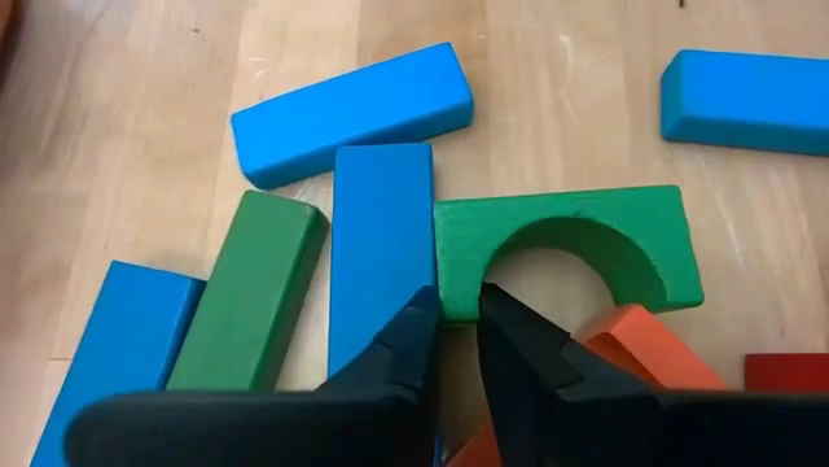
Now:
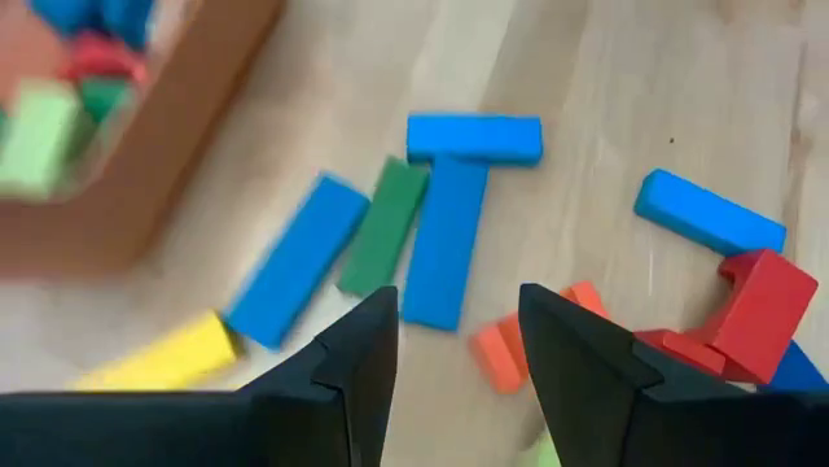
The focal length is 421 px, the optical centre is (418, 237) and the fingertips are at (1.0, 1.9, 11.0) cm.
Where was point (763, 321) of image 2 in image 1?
out of view
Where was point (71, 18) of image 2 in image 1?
out of view
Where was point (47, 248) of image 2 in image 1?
out of view
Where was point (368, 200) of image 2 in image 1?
[200, 278]
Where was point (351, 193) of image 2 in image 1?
[170, 274]
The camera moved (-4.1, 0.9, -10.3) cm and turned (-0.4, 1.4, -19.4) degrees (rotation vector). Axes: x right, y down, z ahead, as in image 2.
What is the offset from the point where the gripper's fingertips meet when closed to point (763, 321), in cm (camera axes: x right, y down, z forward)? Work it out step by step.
Match in image 1: out of view, so can't triangulate
Estimated depth ≈ 19.9 cm
Right of the camera ≈ 16.6 cm
Down from the camera ≈ 4.0 cm
Offset = (right, down, depth) - fingertips = (16.6, 4.0, 19.9) - (1.0, 1.9, 11.0) = (15.6, 2.1, 8.9) cm
Between the fingers? no
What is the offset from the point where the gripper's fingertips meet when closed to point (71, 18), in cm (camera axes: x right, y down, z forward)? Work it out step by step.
Match in image 1: out of view, so can't triangulate
Estimated depth ≈ 22.5 cm
Right of the camera ≈ -18.8 cm
Down from the camera ≈ -11.8 cm
Offset = (right, down, depth) - fingertips = (-18.8, -11.8, 22.5) - (1.0, 1.9, 11.0) = (-19.8, -13.7, 11.5) cm
Between the fingers? no
